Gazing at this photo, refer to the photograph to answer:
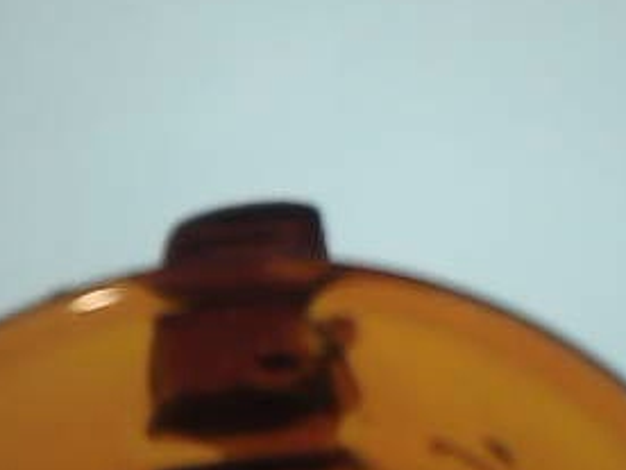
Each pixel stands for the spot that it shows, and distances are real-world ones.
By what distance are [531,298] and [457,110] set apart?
0.070 m

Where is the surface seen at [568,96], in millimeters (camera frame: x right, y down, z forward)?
(87, -47, 345)

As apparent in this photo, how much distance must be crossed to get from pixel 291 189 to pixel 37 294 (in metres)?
0.077

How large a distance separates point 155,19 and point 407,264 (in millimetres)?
115

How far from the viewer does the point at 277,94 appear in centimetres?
32.8

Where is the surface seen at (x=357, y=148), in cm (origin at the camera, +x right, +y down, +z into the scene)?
(1.4, -2.7, 32.3)

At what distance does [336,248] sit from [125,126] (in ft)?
0.240

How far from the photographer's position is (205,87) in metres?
0.326

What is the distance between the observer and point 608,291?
30.9cm

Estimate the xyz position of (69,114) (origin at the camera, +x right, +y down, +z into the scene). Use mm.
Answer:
(-71, -36, 314)

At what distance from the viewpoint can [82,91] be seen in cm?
31.9

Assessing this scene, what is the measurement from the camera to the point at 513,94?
1.122ft

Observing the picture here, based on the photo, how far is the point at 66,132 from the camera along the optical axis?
311 millimetres

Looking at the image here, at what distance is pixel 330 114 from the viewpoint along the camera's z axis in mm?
328

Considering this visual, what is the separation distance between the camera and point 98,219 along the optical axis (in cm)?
29.9

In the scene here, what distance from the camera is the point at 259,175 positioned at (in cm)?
31.2
